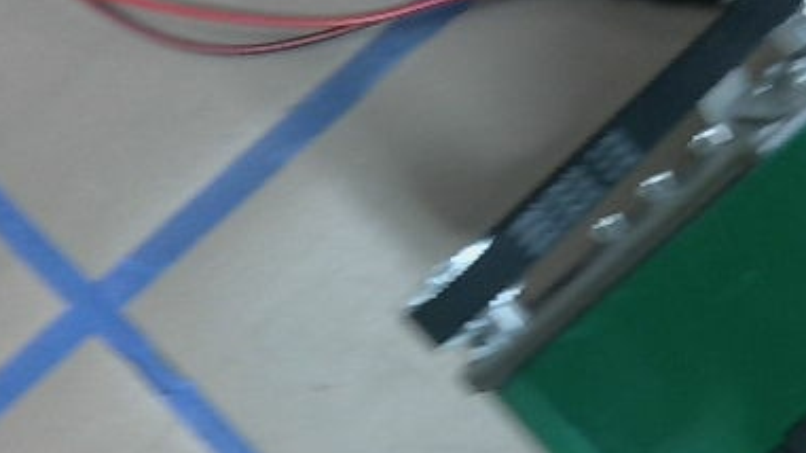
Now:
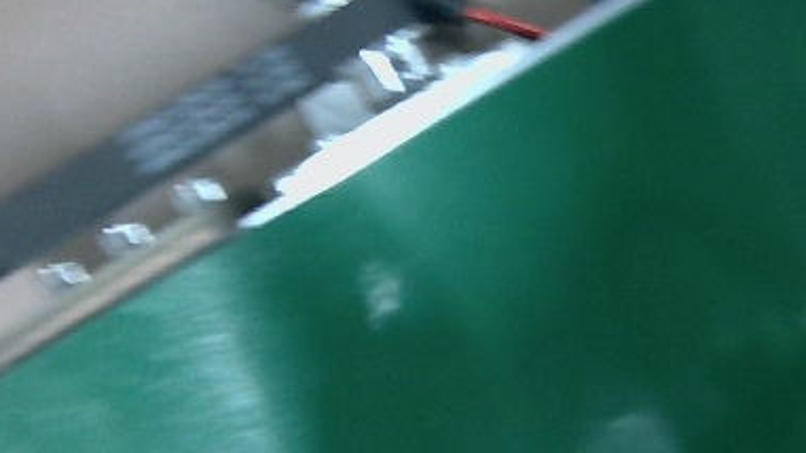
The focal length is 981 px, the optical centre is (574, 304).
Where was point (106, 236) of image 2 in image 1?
[643, 188]
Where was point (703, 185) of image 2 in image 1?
out of view
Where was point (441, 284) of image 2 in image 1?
out of view
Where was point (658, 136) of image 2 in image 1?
out of view
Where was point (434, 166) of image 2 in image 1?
out of view
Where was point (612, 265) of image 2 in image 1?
out of view
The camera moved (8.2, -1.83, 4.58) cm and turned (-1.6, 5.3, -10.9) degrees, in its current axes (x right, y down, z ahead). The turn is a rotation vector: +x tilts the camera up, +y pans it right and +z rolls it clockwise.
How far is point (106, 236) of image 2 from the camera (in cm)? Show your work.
Match in image 1: (643, 188)
Lens distortion: small
Corrected for the turn = (643, 188) rotated by (1.6, -5.3, 10.9) degrees = (576, 167)
Parallax in x = 576 − 106 = 470 px
Pixels from centre = 576 − 574 = 2 px
Depth = (focal length × move right − pixels from centre × move ahead) / parallax = (981 × 8.2 − 2 × 4.58) / 470 = (8044.2 − 9.16) / 470 = 8035.04 / 470 = 17.1 cm
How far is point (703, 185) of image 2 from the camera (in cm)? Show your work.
Match in image 1: out of view, so can't triangulate
Estimated depth ≈ 16.5 cm
